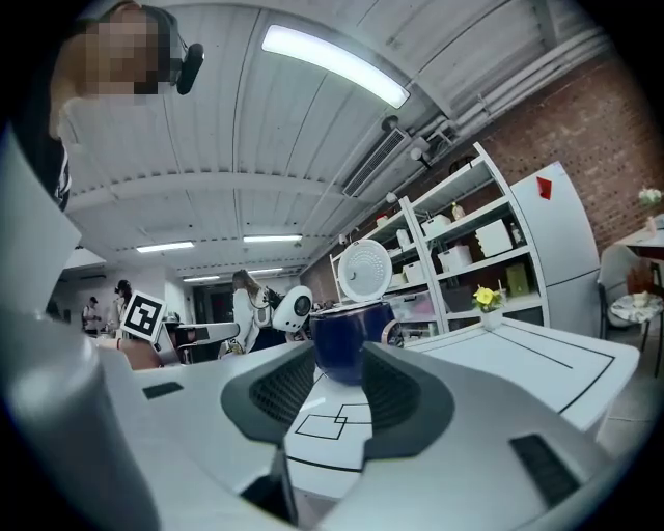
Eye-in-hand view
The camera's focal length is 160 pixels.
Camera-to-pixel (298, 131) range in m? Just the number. 1.39
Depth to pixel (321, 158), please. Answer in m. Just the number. 1.84
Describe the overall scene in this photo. A fisheye view looks past dark gripper jaws toward a blue container with a raised white lid in an indoor workspace. White tables with black line markings, a robot arm and a black-and-white square marker are in view, with stocked white shelves behind. Strip lights hang from a pale ceiling, and a person with a blurred face leans in at the upper left.
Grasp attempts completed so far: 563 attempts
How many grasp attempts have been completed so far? So far, 563 attempts have been completed.
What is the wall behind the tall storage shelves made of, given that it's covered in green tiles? It's brick, not green tiles.
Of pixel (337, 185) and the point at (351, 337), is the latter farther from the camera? no
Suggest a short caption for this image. Robot gripper facing a lidded blue pot
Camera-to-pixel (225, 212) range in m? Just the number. 2.31
